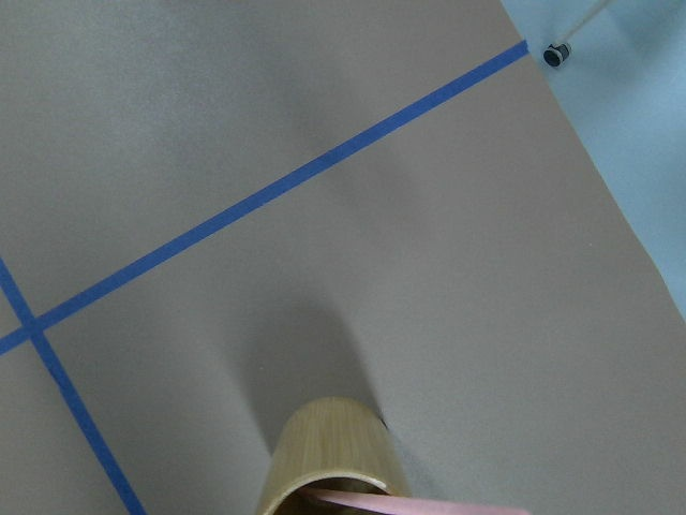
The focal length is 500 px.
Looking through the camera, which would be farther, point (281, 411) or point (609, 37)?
point (609, 37)

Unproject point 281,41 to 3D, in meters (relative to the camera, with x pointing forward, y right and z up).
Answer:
(0.346, -0.044, 0.150)

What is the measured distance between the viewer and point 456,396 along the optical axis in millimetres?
346

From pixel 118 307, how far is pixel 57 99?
5.89 inches

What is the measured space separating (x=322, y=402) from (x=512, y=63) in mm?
269

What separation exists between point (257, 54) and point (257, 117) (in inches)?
1.74

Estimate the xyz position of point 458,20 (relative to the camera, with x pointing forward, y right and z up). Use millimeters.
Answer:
(348, 80, 165)

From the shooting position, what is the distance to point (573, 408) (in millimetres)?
347

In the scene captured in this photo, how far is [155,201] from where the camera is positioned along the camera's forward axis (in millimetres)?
342

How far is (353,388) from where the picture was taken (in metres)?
0.345

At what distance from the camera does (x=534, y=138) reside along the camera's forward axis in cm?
34.8

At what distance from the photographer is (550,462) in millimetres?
346

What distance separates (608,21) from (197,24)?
1.194m

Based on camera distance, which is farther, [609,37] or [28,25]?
[609,37]

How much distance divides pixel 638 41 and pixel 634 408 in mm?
1167

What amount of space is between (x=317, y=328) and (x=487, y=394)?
0.127 meters

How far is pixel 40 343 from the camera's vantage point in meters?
0.339

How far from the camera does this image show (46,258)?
0.339 m

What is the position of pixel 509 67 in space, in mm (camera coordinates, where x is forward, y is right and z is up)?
(349, 116, 133)

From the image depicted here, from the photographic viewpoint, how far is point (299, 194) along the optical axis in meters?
0.345
